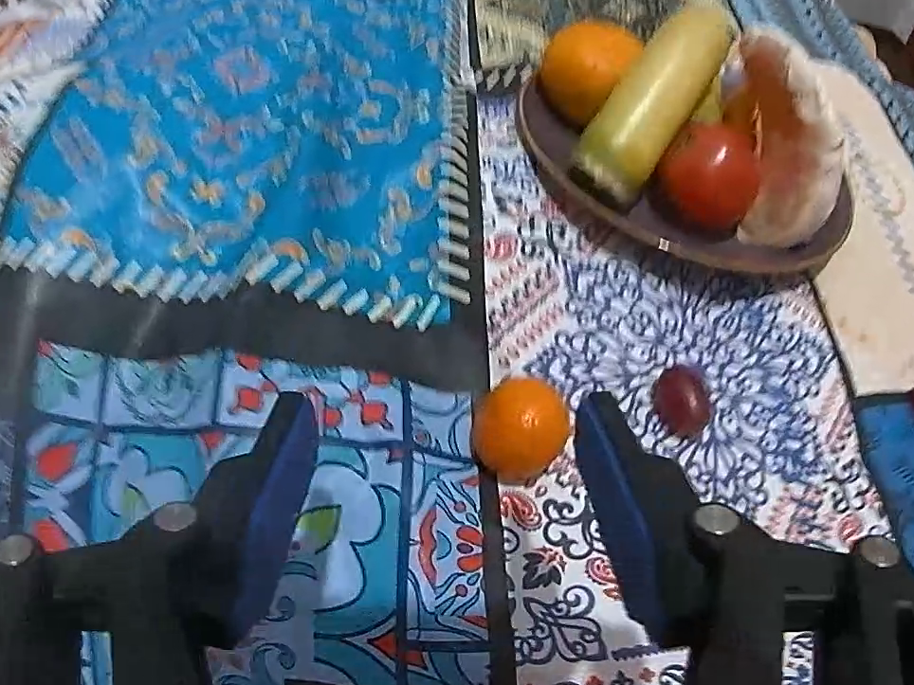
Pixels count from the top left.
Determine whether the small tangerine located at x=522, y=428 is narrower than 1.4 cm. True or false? false
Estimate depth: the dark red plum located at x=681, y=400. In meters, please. 0.203 m
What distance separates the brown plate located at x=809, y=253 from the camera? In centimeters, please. 24.1 cm
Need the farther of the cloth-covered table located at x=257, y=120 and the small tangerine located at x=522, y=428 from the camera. the cloth-covered table
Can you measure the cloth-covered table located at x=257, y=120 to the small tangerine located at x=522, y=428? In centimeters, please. 18.7 cm
